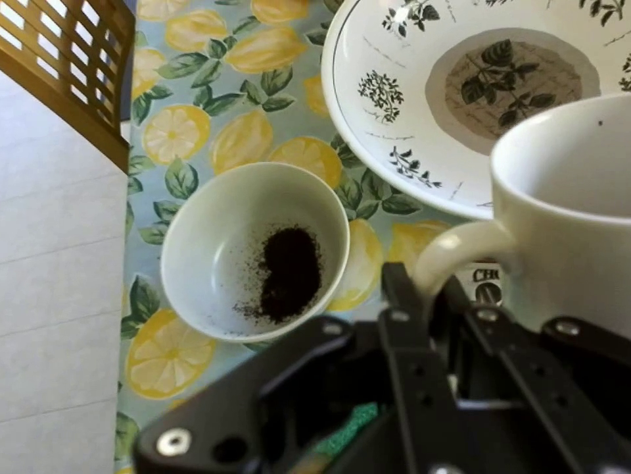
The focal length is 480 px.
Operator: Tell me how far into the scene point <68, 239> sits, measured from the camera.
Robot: 145 cm.
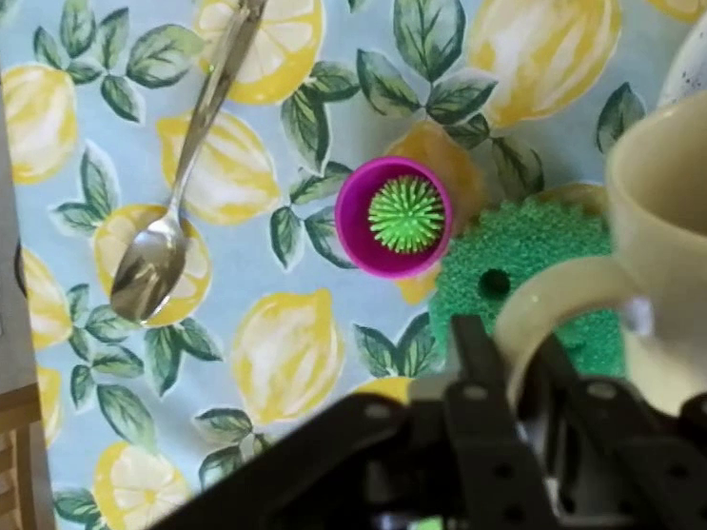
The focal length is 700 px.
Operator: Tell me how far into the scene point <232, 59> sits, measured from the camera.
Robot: 39 cm.
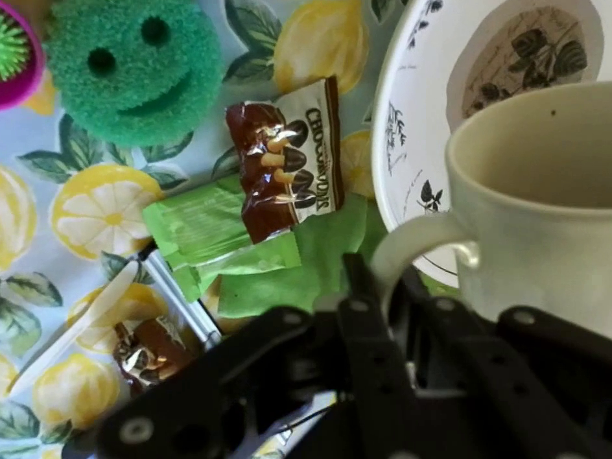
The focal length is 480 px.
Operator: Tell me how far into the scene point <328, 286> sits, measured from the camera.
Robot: 39 cm.
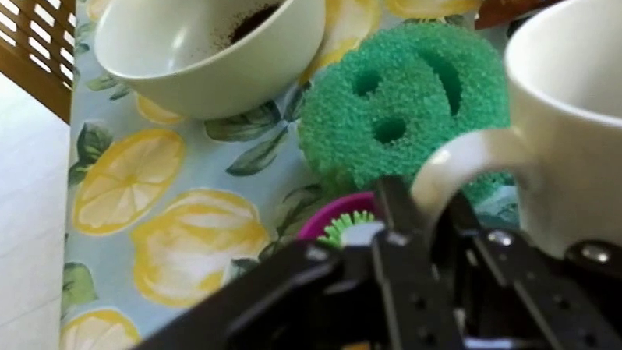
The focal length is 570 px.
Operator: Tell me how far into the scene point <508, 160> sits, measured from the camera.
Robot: 14 cm.
